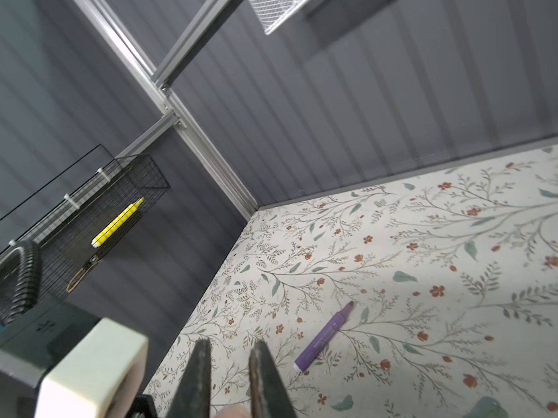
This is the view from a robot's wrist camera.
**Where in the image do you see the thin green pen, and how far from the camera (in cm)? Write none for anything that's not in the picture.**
none

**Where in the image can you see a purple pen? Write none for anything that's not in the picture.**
(325, 334)

